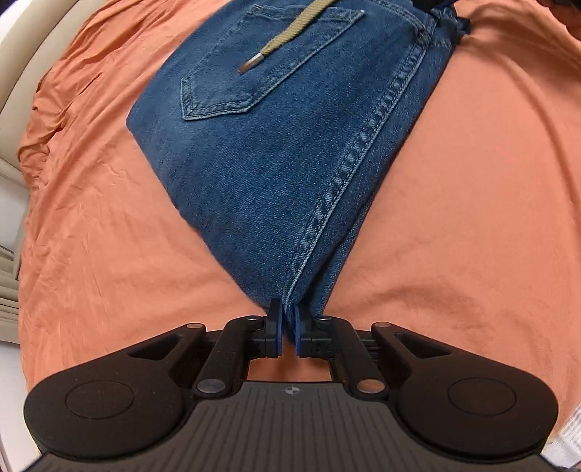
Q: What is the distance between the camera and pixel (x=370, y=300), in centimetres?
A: 12.3 cm from the camera.
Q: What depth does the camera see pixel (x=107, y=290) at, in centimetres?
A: Approximately 20.9 cm.
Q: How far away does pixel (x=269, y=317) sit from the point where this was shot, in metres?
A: Roughly 0.110 m from the viewpoint.
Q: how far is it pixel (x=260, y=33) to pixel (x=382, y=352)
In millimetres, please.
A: Around 242 mm, point to point.
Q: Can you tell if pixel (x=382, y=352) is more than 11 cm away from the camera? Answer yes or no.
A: No.
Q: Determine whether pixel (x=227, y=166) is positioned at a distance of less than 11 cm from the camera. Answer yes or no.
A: No.
